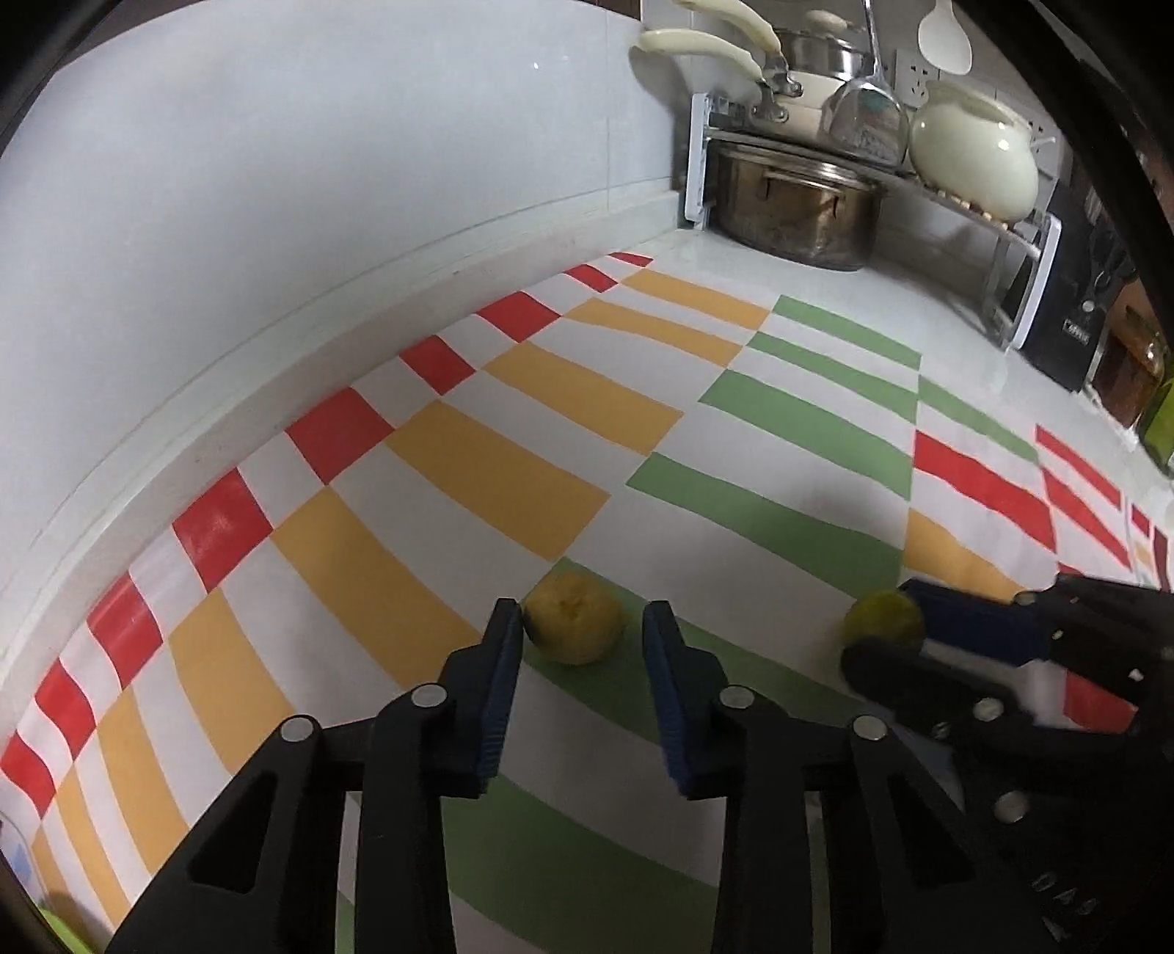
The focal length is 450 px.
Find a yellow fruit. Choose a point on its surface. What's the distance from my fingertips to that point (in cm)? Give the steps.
Where the fingertips would meet: at (581, 616), depth ≈ 13.1 cm
Yellow fruit: at (575, 620), depth ≈ 11.3 cm
Ahead = object depth − fingertip depth = 11.3 − 13.1 = -1.8 cm
Right of the fingertips ≈ -0.1 cm
Down from the fingertips ≈ -0.4 cm
Total distance = √(ahead² + right² + down²) = √((-1.8)² + (-0.1)² + (-0.4)²) = 1.8 cm
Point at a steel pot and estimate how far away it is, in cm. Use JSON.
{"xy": [797, 210], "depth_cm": 33.8}
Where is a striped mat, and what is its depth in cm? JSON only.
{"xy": [513, 477], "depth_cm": 18.1}
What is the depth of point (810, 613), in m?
0.136
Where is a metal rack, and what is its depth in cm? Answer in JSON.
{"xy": [696, 155], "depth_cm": 35.9}
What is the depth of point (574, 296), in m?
0.287
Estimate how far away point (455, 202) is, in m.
0.224
